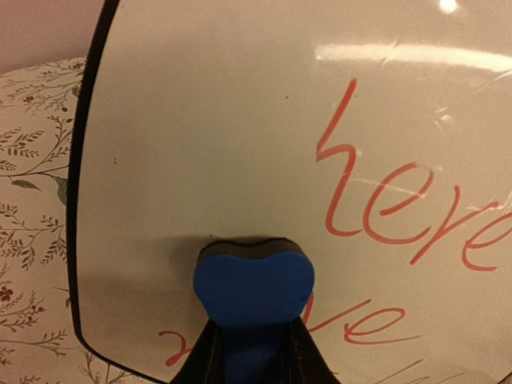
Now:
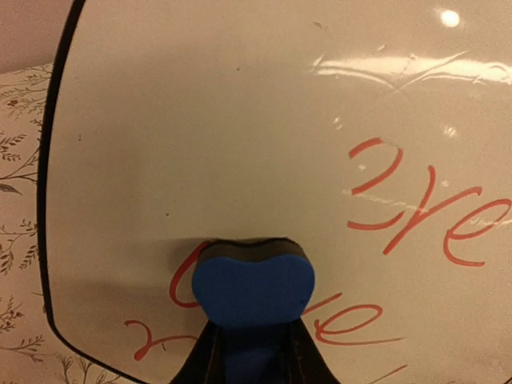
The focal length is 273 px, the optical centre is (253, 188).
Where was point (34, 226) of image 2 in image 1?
[55, 221]
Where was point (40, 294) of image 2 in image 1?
[64, 289]
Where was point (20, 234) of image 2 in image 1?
[41, 229]
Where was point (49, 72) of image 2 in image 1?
[64, 68]
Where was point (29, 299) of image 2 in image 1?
[51, 294]
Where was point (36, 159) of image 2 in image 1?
[55, 155]
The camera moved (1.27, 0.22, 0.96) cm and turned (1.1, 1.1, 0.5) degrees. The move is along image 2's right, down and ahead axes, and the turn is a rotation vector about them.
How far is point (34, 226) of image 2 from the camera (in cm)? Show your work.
Same point in image 1: (55, 221)
Lens distortion: too large to triangulate
Depth ≈ 19.1 cm
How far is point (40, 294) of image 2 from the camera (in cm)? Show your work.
Same point in image 1: (64, 289)
Lens distortion: too large to triangulate
Depth ≈ 16.3 cm
